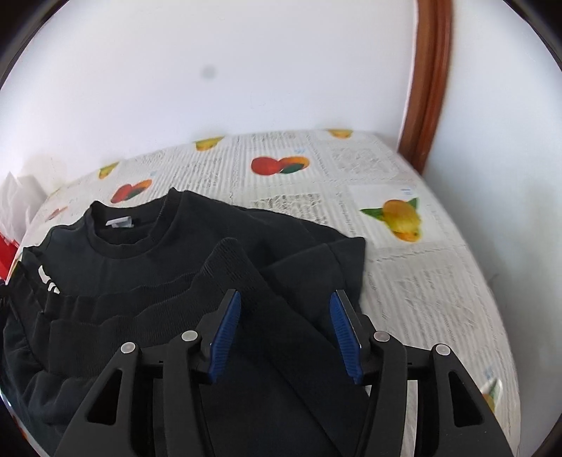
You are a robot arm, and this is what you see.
Prompt: Locate the sweatshirt with one point. If something is missing from the image, reply 'missing'.
Response: (197, 239)

Prompt: Report the depth value at the point at (142, 351).
Response: 6.2 centimetres from the camera.

Prompt: From the point at (236, 125), how far is the point at (138, 177)?
Response: ~20.2 centimetres

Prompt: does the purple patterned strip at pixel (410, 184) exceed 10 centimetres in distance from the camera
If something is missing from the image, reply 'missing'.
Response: missing

